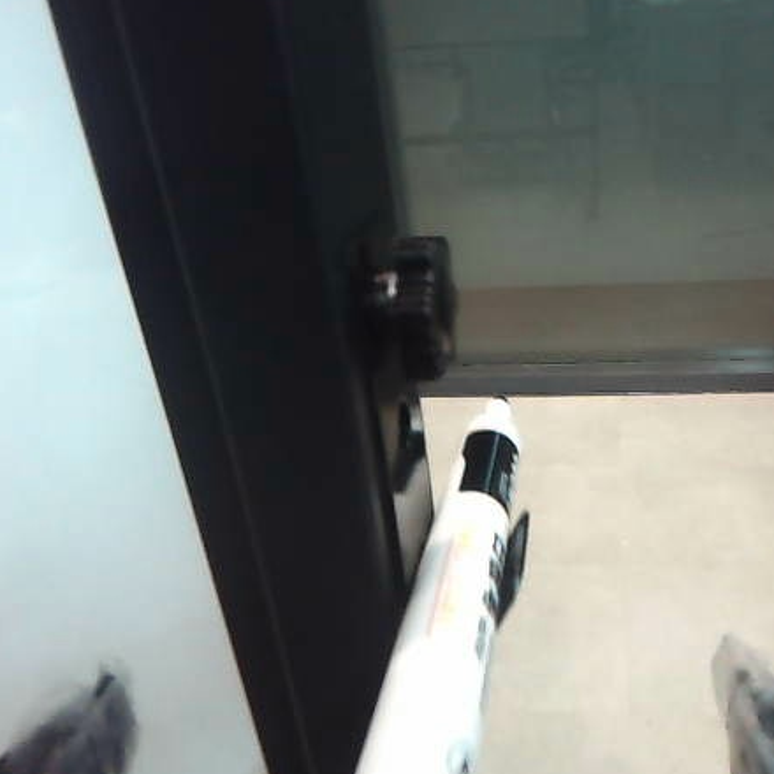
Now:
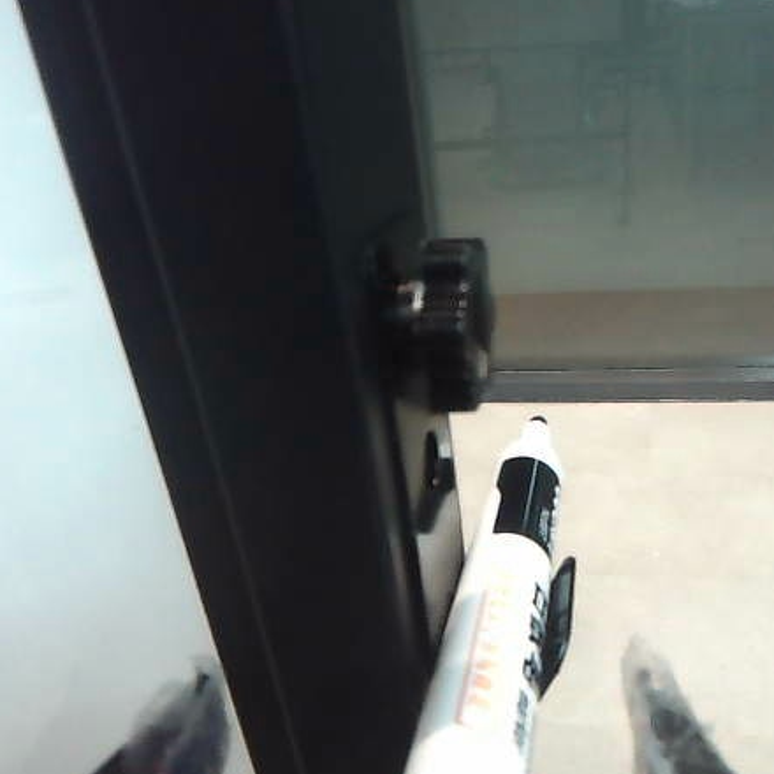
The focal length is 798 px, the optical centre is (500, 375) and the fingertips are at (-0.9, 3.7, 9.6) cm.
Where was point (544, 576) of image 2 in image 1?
[502, 527]
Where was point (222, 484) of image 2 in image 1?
[230, 445]
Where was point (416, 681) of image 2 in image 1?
[392, 613]
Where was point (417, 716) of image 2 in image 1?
[395, 643]
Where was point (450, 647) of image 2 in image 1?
[422, 583]
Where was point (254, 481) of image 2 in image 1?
[257, 441]
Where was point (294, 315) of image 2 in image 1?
[292, 299]
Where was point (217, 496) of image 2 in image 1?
[225, 456]
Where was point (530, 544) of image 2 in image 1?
[490, 501]
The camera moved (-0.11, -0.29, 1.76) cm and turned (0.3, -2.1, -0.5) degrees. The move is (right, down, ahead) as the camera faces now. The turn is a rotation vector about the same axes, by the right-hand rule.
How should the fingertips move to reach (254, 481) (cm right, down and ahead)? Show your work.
In image 1: (257, 441)
Lens distortion: small
With the camera's turn undone = (257, 441) rotated by (-0.3, 2.1, 0.5) degrees = (288, 443)
Disparity in y = 443 - 481 = -38 px
Pixels from centre = 443 - 375 = 68 px
Depth = (focal length * move down - pixels from centre * move ahead) / disparity = (798 * (-0.29) - 68 * 1.76) / (-38) = (-231.42 - 119.68) / (-38) = -351.1 / (-38) = 9.2 cm
Right of the camera = (x - centre x) * depth / focal length = (254 - 500) * 9.2 / 798 = -2.8 cm
Down from the camera = (y - centre y) * depth / focal length = (481 - 375) * 9.2 / 798 = 1.2 cm
From the fingertips = (right, down, depth) - fingertips = (-2.8, 1.2, 9.2) - (-0.9, 3.7, 9.6) = (-1.9, -2.5, -0.4) cm
Is that point where the fingertips would close? no
